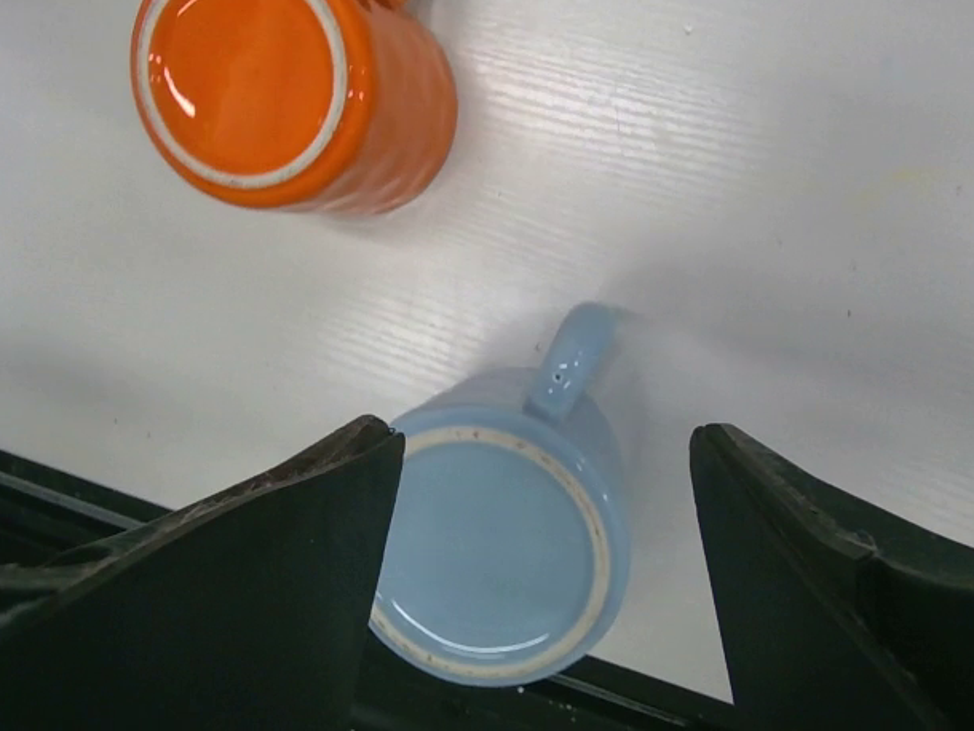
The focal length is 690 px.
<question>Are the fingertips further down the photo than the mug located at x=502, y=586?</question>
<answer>No</answer>
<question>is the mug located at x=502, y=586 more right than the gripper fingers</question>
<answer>No</answer>
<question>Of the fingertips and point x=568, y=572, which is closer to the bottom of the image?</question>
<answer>Point x=568, y=572</answer>
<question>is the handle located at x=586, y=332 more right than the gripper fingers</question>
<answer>Yes</answer>
